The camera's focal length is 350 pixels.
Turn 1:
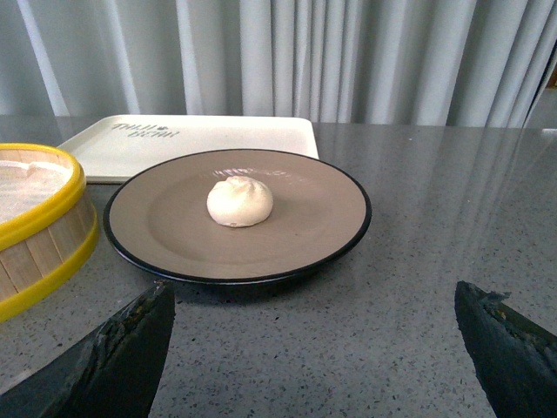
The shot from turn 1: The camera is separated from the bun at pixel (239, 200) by 29.3 centimeters.
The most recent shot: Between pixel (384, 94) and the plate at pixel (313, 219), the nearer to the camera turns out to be the plate at pixel (313, 219).
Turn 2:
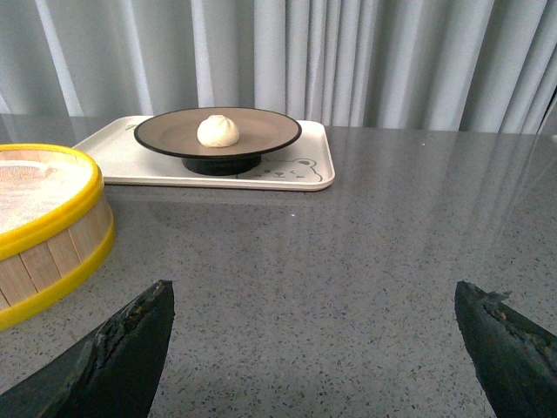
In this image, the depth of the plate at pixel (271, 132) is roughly 51.9 centimeters.
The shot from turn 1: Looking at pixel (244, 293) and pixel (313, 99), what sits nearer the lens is pixel (244, 293).
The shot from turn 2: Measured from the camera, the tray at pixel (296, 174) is 46.7 centimeters away.
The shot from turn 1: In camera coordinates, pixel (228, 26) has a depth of 62.0 centimeters.
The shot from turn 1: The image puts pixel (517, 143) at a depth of 59.1 centimeters.
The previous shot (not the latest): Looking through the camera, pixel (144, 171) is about 33.6 centimeters away.
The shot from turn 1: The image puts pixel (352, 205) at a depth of 30.2 centimeters.
